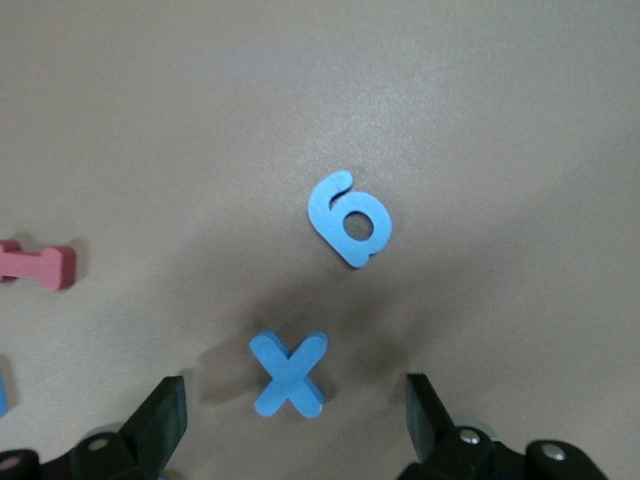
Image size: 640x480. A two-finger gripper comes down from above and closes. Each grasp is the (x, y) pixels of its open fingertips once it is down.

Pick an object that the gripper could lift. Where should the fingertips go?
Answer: [[304, 260], [392, 172]]

